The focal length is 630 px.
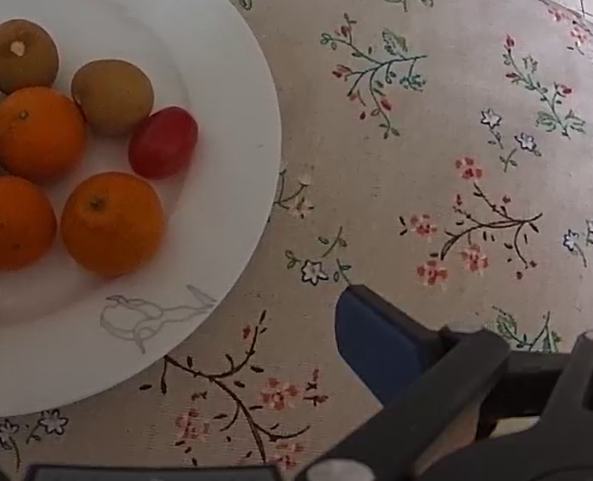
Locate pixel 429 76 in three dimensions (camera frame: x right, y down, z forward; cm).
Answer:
(5.8, -6.7, 26.2)

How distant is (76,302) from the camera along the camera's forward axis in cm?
19.1

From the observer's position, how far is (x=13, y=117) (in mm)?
186

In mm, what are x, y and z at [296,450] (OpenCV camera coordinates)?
(2, 68, 199)

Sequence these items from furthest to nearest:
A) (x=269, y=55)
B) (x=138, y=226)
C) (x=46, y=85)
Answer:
(x=269, y=55) → (x=46, y=85) → (x=138, y=226)

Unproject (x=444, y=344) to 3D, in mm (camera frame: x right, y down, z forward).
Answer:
(24, 17, 98)

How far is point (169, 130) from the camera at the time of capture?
0.672 feet

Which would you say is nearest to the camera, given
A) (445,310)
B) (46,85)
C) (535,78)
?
(46,85)

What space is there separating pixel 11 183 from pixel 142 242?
44 mm

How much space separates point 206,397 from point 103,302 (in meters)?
0.045

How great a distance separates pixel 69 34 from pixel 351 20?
0.119 metres

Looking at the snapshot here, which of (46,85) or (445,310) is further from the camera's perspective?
(445,310)

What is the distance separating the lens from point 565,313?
23.6 centimetres

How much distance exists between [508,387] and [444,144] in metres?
0.175

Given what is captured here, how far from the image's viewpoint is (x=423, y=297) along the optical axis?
0.745ft

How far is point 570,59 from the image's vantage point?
0.284 m

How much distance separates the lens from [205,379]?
20.3 centimetres

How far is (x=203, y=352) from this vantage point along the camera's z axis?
20.5 centimetres

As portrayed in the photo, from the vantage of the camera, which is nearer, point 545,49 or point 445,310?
point 445,310

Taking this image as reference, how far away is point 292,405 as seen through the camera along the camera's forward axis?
0.205m

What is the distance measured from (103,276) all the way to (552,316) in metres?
0.167

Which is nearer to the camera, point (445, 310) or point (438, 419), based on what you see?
point (438, 419)

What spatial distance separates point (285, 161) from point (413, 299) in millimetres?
69
